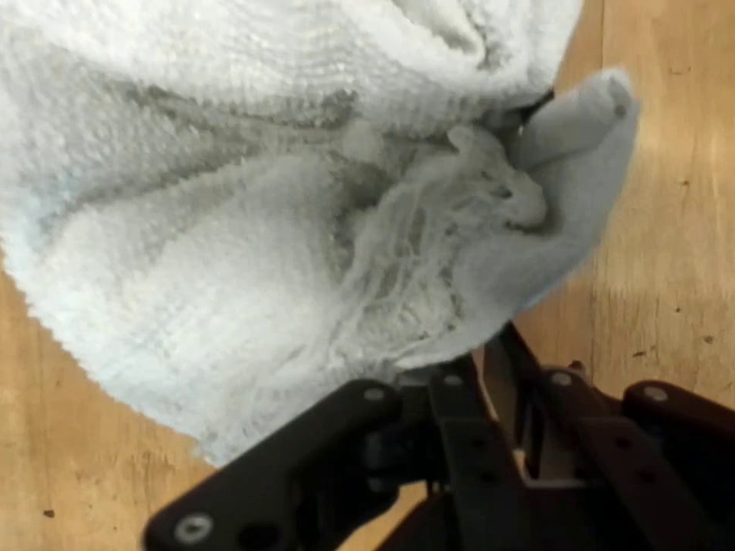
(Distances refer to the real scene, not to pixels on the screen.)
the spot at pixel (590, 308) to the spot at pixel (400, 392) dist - 19.9 centimeters
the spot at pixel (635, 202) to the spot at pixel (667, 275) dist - 4.2 centimeters
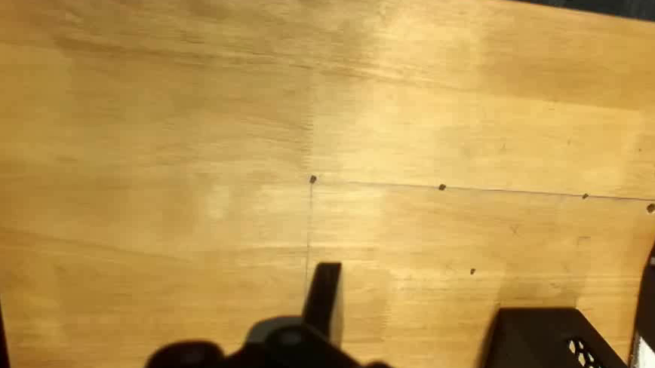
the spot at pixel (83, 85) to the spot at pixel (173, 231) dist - 11.6 centimeters
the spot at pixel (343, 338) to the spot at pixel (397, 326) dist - 4.8 centimeters
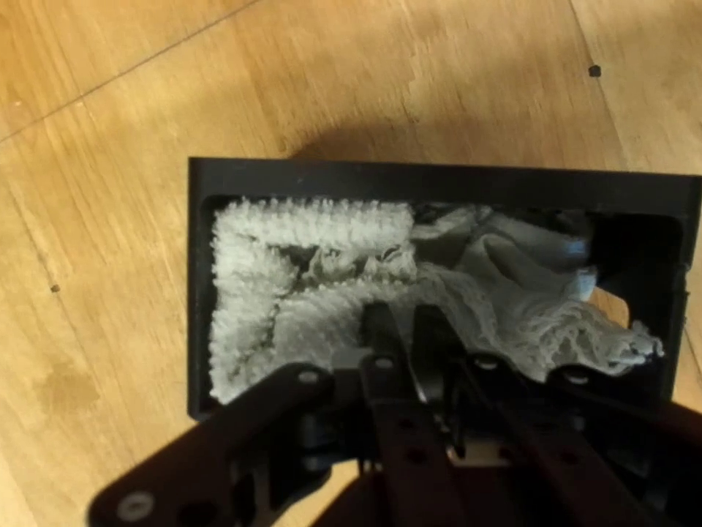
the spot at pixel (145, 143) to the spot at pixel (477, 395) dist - 23.0 centimeters
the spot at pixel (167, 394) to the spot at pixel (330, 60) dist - 20.3 centimeters
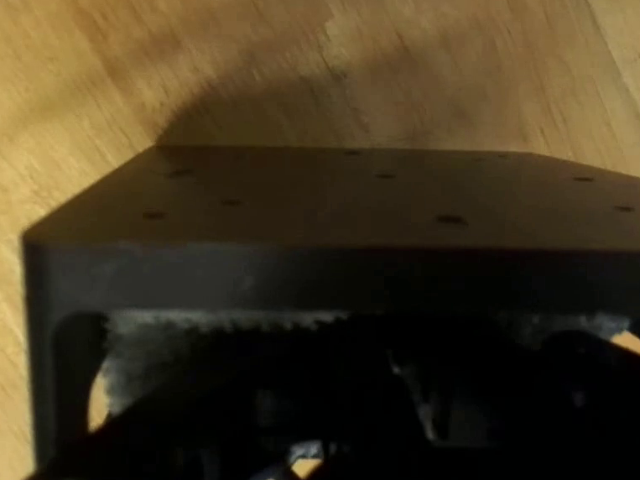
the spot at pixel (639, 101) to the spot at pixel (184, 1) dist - 16.2 centimeters
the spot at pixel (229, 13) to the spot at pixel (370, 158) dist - 6.9 centimeters
